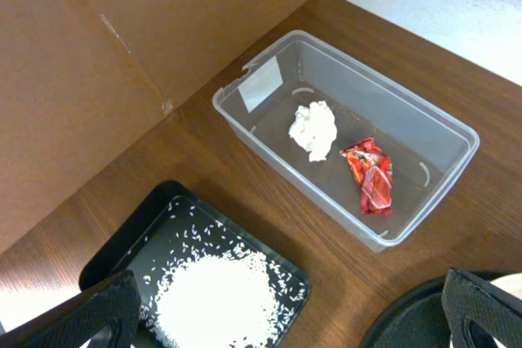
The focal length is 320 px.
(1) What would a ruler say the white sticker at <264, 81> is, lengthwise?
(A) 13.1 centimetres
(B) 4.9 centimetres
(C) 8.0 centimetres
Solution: (C)
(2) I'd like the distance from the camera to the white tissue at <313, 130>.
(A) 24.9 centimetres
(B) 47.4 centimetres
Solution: (B)
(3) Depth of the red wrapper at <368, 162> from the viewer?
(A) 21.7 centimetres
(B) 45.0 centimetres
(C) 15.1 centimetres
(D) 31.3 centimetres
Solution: (B)
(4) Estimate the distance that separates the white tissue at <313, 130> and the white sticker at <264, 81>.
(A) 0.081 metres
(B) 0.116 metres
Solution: (B)
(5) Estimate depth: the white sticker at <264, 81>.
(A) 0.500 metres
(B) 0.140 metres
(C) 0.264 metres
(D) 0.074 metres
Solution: (A)
